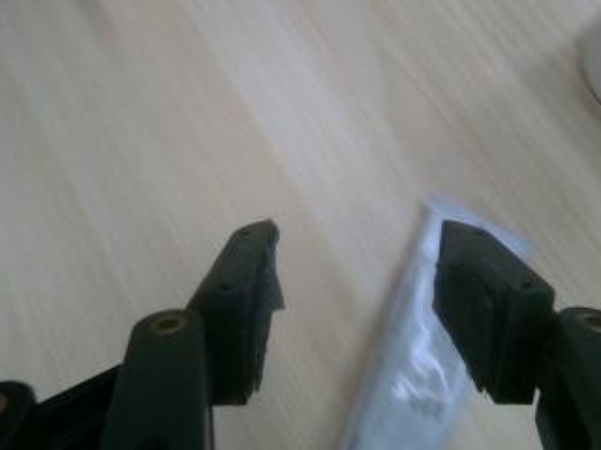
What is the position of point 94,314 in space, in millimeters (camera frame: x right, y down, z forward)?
(-82, 36, 166)

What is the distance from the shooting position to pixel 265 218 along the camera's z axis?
0.172m

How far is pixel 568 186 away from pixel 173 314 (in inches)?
6.97

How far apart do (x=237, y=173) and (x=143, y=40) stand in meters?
0.079

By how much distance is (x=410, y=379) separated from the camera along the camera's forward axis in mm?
159

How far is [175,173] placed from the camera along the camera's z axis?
177 millimetres

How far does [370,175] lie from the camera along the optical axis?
0.176 meters

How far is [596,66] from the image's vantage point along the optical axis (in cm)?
17.9

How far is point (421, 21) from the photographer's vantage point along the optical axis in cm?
19.2

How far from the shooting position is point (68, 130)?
18.1 centimetres

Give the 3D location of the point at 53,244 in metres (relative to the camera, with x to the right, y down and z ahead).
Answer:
(-0.101, 0.008, 0.171)

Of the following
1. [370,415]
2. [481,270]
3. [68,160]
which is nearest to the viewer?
[481,270]

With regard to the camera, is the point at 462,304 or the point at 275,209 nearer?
the point at 462,304

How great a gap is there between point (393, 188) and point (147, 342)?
13.2 centimetres

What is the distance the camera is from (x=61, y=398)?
0.062 m

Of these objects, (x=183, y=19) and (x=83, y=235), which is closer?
(x=83, y=235)

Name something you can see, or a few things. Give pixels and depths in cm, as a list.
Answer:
- tube (412, 357): 16.0 cm

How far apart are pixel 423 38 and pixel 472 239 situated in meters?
0.139
